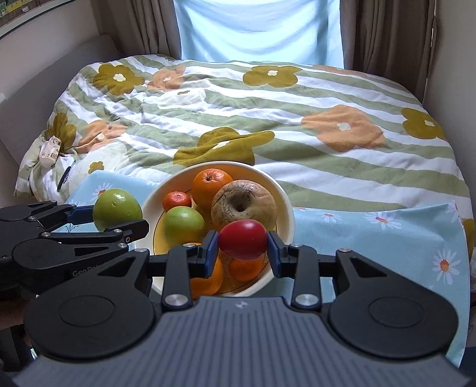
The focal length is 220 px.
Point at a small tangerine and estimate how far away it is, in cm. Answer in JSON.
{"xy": [177, 200], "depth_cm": 27.7}
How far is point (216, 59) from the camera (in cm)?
140.4
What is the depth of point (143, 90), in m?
1.039
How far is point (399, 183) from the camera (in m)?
0.483
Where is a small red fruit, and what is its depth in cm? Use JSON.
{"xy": [243, 239], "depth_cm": 12.8}
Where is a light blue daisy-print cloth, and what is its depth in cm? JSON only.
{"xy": [372, 235], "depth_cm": 24.7}
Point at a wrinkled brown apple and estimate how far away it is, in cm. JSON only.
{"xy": [243, 204], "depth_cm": 22.8}
